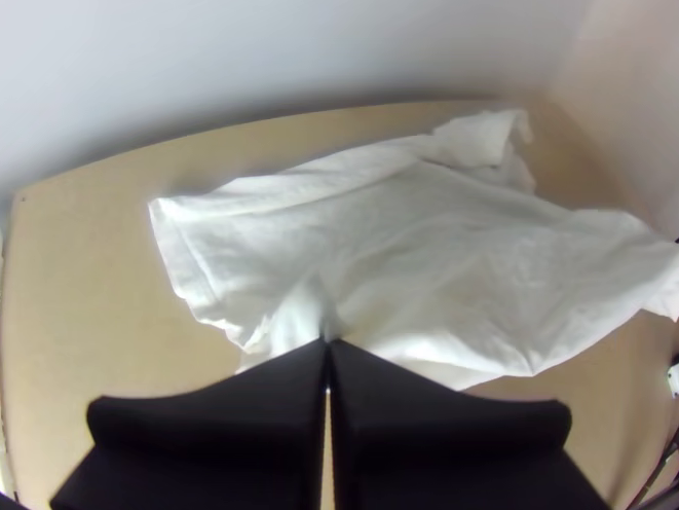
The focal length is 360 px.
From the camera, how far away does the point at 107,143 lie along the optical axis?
0.607 meters

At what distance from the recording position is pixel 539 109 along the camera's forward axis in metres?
0.717

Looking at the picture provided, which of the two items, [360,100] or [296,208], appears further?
[360,100]

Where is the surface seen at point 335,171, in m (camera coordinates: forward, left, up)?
(0.454, 0.005, 0.109)

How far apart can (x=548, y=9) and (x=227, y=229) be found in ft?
3.331

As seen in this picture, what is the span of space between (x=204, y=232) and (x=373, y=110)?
361mm

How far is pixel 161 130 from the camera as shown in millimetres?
649

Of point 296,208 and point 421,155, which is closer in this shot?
point 296,208

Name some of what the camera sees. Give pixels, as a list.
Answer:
- t-shirt (393, 250)

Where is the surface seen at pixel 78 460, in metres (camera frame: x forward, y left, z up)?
(0.237, 0.258, -0.206)

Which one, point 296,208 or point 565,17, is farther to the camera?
point 565,17

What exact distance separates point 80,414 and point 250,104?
0.654m

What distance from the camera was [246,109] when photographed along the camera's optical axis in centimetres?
69.9

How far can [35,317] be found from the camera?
302 mm

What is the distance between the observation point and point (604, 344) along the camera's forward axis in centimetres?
39.7

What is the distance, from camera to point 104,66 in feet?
1.545

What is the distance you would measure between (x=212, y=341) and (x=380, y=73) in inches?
27.27

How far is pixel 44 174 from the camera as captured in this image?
0.575m
